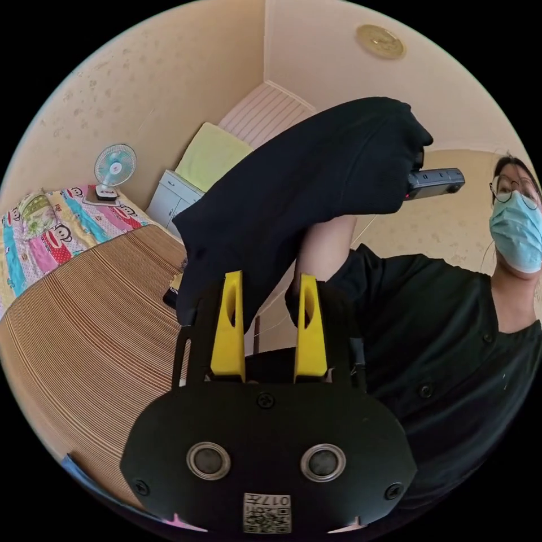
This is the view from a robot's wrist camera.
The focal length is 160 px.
From the viewpoint of this photo, the spot at pixel column 143, row 311 is fifty-six centimetres away.
Along the camera's viewing axis, the spot at pixel column 176, row 193 is one hundred eighty-two centimetres out.
Looking through the camera, the spot at pixel column 249, row 148 is about one hundred eighty centimetres away.
The difference in camera distance, the spot at pixel column 154, row 175 minus the spot at pixel column 157, row 373, is one hundred nine centimetres.
The actual distance between the spot at pixel column 154, row 175 and the spot at pixel column 151, row 269 is close to one hundred seventy-six centimetres.
From the spot at pixel column 157, row 373 to the spot at pixel column 143, row 311 it is twenty-nine centimetres.
